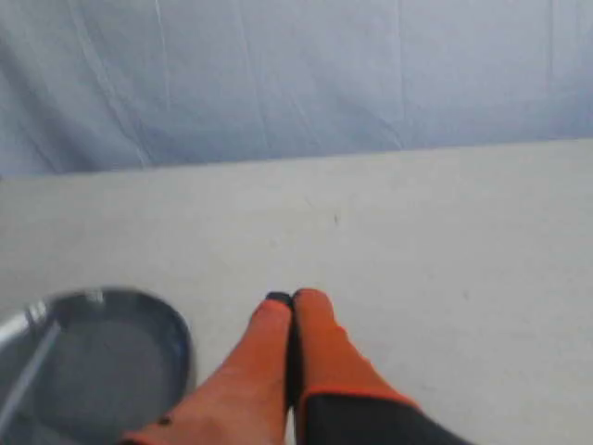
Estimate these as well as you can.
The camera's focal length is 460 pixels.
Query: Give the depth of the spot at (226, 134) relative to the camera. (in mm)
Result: 837 millimetres.
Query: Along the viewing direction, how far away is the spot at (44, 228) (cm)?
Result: 63.5 centimetres.
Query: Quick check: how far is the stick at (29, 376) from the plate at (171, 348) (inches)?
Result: 4.9 inches.
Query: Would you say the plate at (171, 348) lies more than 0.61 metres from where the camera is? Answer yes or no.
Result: No.
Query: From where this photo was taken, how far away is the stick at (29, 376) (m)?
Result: 0.393 metres.
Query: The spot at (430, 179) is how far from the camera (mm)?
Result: 588 millimetres.
